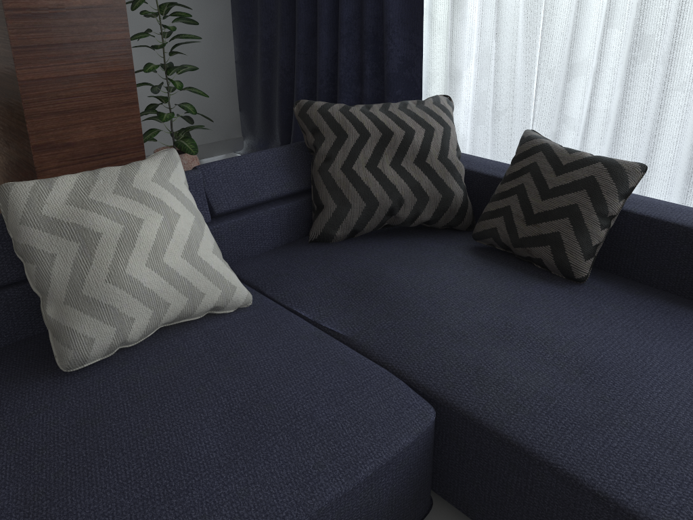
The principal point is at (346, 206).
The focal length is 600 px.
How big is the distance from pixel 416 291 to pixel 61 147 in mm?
1616

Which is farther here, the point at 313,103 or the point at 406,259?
the point at 313,103

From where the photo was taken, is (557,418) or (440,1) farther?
(440,1)

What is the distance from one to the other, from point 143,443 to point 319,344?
466mm

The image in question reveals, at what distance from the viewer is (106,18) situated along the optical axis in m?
2.39

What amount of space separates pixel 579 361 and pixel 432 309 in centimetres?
37

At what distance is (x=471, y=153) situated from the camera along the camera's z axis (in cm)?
287

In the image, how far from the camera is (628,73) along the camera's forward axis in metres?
2.23

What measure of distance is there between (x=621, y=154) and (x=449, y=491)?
1574 millimetres

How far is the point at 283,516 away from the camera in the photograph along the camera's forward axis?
3.27ft

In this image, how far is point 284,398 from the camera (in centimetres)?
125

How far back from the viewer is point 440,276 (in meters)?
1.70

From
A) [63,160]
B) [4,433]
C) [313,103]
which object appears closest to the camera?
[4,433]

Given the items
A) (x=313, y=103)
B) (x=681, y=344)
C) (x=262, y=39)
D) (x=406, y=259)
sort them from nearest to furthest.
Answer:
(x=681, y=344), (x=406, y=259), (x=313, y=103), (x=262, y=39)

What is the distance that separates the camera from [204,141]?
4.04m

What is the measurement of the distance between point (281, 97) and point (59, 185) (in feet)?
7.90

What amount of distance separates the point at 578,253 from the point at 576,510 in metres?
0.76

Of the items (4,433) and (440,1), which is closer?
(4,433)

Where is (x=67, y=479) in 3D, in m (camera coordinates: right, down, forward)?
(-0.49, 0.48, 1.05)

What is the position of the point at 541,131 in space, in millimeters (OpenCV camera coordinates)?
(850, -329, 2601)

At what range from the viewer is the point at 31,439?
114 centimetres

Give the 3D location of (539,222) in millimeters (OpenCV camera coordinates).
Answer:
(566, 46, 1752)

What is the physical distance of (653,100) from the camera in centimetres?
223
